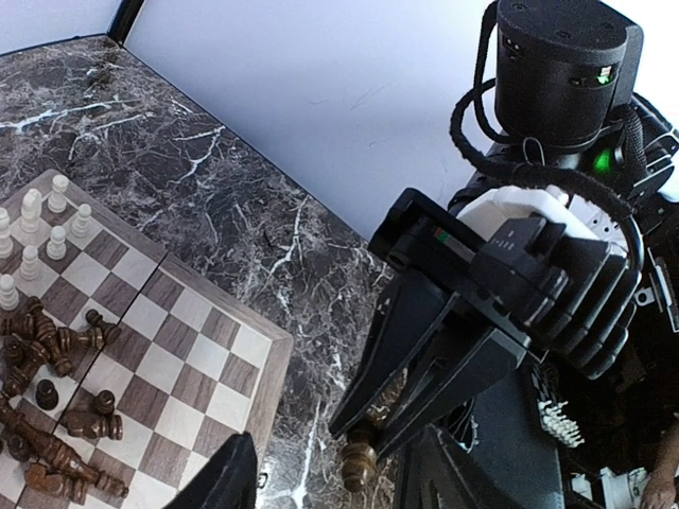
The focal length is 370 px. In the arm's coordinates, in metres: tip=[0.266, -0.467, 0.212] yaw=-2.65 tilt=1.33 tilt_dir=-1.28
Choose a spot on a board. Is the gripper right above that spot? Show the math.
Board: pixel (196, 365)
Going straight down, the gripper lands at: (339, 449)
Gap right in the picture ≈ -0.002 m
Gap up in the picture ≈ 0.104 m
Picture right, in the arm's axes = (cos(yaw), sin(yaw)) = (cos(-2.65), sin(-2.65)) = (-0.882, -0.472)
Picture up, in the arm's axes = (-sin(yaw), cos(yaw)) = (0.472, -0.882)
Move = gap right × picture right + gap up × picture up = -0.002 × (-0.882, -0.472) + 0.104 × (0.472, -0.882) = (0.051, -0.091) m
Target = tip + move = (0.266, -0.467) + (0.051, -0.091) = (0.317, -0.558) m
Distance to move = √(0.051² + (-0.091)²) = 0.104 m
Lined up (within 0.02 m)? 0.104 ≥ 0.02, so no
